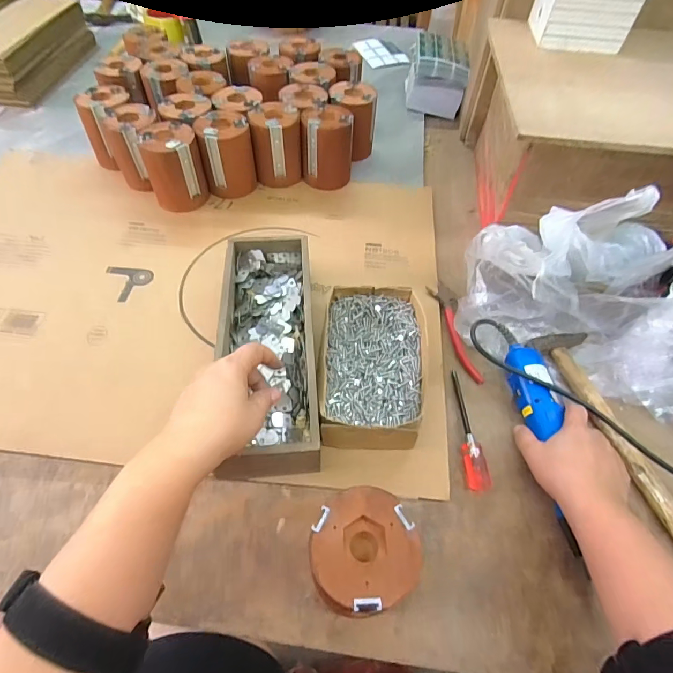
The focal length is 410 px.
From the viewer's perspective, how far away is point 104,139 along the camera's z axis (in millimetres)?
628

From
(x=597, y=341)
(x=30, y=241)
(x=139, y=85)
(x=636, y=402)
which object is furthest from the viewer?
(x=139, y=85)

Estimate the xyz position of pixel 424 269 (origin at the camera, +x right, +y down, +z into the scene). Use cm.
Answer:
(12.2, -9.2, 57.0)

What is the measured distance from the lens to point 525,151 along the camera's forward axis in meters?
0.479

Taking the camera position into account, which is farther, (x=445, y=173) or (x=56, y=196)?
(x=445, y=173)

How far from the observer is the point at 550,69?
0.508m

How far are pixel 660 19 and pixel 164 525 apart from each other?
88.0 centimetres

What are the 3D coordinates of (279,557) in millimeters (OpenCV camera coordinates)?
(-52, 201, 376)

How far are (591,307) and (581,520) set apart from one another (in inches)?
11.10

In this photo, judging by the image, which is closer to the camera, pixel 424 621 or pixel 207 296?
pixel 424 621

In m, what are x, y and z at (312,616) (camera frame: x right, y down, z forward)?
(-0.021, 0.237, 0.349)

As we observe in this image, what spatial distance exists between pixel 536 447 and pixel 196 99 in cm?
66.4

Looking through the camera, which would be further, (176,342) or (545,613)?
(176,342)

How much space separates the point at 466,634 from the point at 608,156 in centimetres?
50.4

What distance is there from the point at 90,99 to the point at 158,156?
18.1cm

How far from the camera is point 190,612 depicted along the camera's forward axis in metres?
0.347

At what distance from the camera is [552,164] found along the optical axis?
482 millimetres

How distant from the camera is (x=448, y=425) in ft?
1.461

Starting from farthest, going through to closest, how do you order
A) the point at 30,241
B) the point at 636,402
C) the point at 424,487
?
the point at 30,241 → the point at 636,402 → the point at 424,487

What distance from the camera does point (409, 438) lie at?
15.00 inches

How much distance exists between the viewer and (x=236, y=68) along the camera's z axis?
2.389 feet

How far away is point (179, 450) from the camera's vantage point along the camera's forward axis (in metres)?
0.265

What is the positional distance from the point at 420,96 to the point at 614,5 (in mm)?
351
